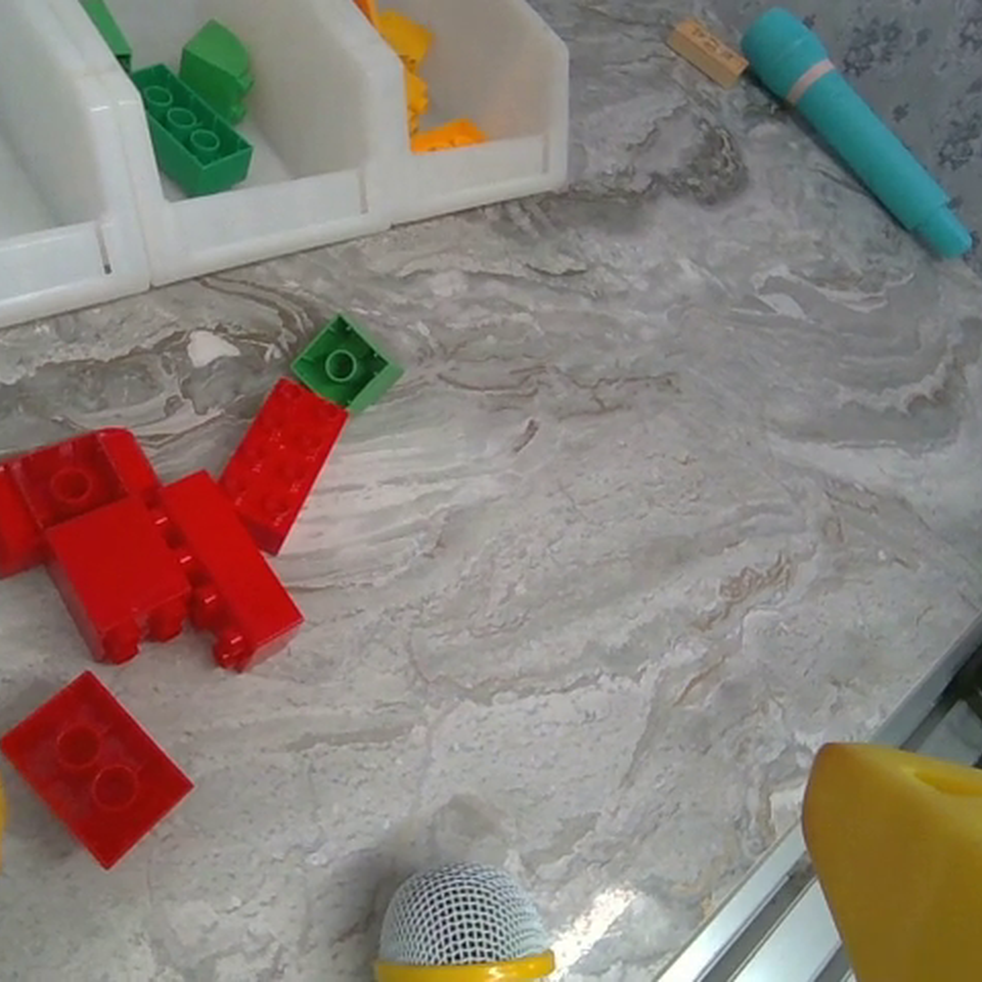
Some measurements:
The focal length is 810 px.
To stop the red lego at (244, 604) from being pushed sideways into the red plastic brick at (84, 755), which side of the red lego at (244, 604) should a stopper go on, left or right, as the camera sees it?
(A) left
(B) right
(A)
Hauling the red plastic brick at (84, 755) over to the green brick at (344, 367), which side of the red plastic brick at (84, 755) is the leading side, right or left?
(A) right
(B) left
(A)
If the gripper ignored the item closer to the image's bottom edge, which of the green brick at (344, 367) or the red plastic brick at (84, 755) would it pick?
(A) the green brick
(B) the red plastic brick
(A)
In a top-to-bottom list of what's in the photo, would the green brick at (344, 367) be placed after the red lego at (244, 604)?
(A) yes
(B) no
(B)
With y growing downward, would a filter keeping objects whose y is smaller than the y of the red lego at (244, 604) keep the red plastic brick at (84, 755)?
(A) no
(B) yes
(A)
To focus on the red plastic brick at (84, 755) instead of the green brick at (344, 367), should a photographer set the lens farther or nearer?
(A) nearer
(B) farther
(A)
